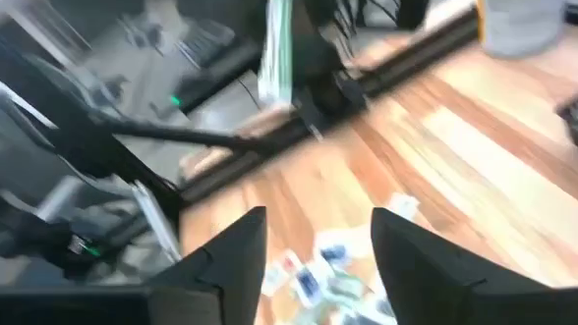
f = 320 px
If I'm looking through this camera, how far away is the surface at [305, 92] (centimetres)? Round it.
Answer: About 62 cm
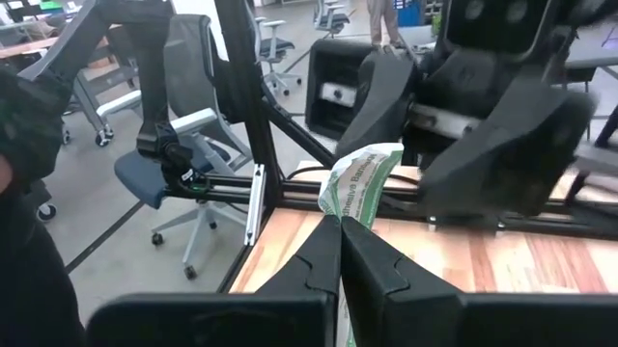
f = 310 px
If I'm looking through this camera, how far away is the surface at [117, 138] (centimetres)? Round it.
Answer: About 313 cm
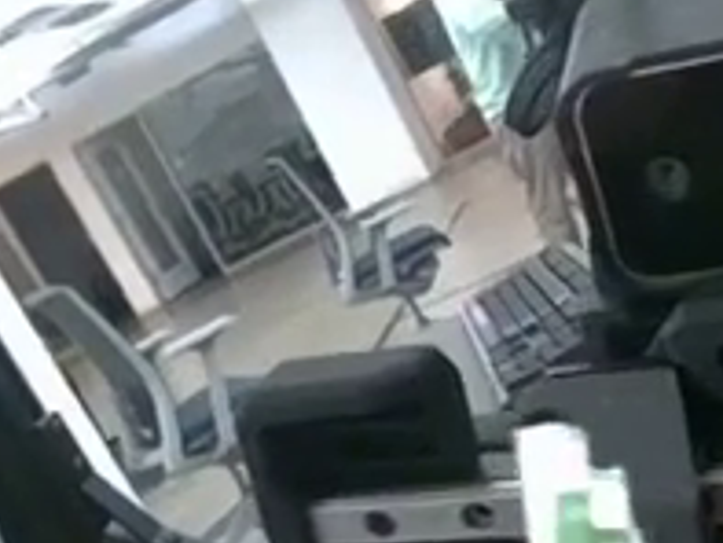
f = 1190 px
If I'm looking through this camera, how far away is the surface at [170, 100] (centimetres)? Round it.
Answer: About 488 cm
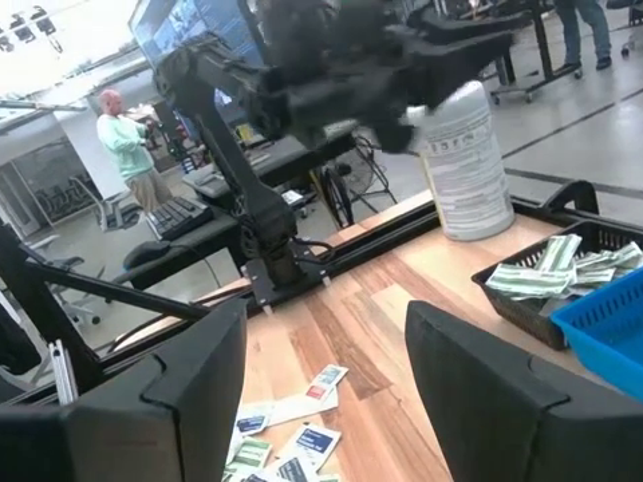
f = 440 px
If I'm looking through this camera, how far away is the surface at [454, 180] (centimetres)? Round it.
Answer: About 63 cm
